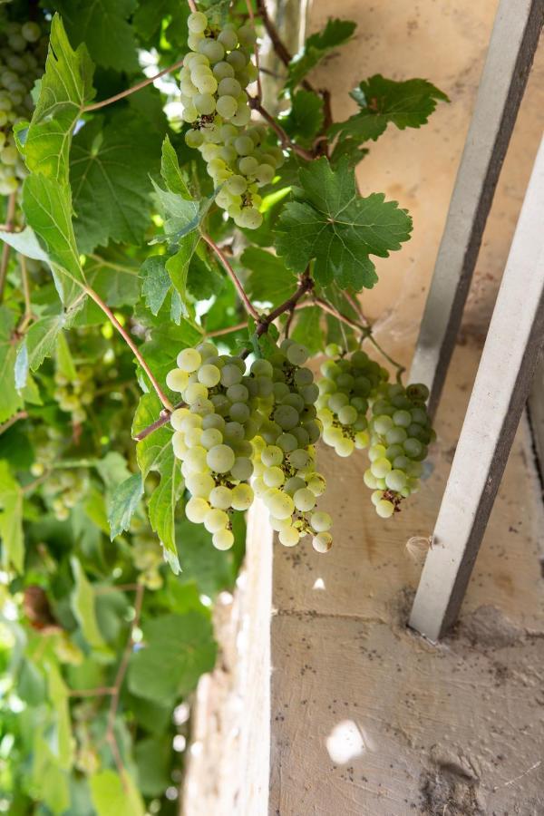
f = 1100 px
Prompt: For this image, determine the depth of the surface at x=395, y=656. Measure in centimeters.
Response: 89.7 cm

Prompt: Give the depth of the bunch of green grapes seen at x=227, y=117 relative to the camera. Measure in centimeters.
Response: 79.0 cm

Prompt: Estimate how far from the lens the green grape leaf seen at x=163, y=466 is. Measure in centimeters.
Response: 79.8 cm

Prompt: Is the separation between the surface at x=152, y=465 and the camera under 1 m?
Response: Yes

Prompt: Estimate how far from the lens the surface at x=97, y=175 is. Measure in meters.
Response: 1.011 m

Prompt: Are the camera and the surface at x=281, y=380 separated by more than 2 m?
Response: No

